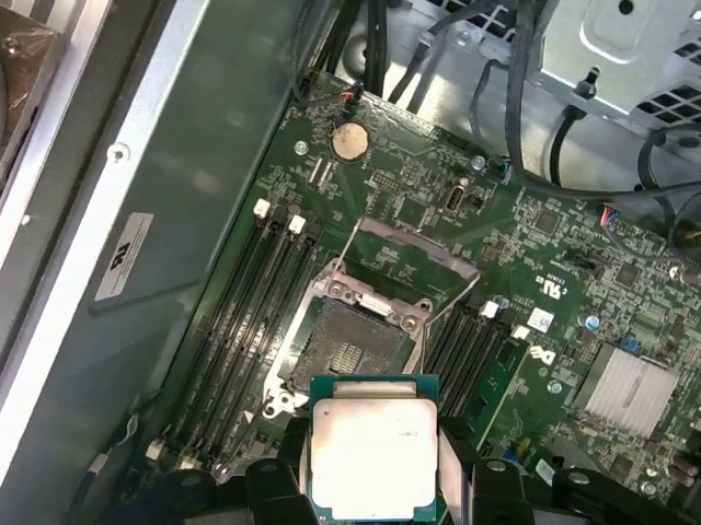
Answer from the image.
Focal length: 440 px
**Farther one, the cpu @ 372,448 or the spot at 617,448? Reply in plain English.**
the spot at 617,448

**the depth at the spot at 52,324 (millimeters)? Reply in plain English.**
Around 100 mm.

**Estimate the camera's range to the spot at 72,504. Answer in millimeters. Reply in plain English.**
Its depth is about 199 mm.

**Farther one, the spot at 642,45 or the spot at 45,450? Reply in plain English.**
The spot at 642,45.

